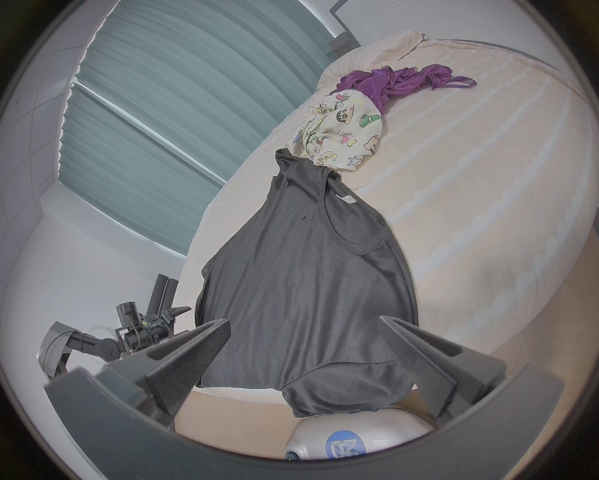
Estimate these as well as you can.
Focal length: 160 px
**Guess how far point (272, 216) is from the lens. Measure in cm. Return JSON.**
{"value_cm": 40.2}

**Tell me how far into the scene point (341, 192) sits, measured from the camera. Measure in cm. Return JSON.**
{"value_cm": 26.8}

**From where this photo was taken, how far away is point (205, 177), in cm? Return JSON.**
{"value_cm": 156.4}

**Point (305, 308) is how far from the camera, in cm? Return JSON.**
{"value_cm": 21.7}

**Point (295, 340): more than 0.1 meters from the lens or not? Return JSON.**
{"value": true}

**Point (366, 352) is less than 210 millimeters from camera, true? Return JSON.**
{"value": true}

